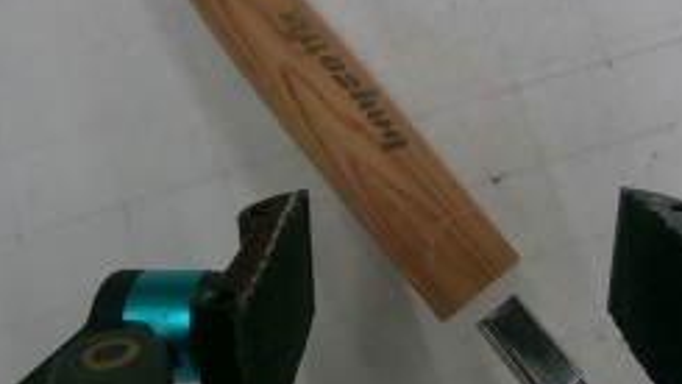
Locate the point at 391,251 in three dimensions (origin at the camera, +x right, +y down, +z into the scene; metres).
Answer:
(0.010, 0.012, 0.116)

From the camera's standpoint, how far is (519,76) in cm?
14.1

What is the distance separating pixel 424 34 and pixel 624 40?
4.9 centimetres

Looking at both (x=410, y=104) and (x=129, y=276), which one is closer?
(x=129, y=276)

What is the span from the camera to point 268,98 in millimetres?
127

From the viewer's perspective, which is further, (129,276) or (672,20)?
(672,20)

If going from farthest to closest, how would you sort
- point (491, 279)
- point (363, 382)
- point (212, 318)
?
point (363, 382)
point (491, 279)
point (212, 318)

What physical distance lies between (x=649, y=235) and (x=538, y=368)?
0.040m

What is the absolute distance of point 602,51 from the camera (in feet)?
0.463

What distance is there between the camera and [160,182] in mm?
143

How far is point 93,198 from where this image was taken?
14.4 cm

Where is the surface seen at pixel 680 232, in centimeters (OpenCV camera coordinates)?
(4.5, 0.5, 7.7)

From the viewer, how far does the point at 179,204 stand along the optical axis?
5.59 inches

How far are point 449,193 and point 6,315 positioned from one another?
10.2 cm

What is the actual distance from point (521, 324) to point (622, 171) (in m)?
0.048

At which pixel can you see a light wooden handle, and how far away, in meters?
(349, 87), 0.122 meters

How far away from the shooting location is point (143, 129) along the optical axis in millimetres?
146

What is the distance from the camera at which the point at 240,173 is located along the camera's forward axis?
0.142m
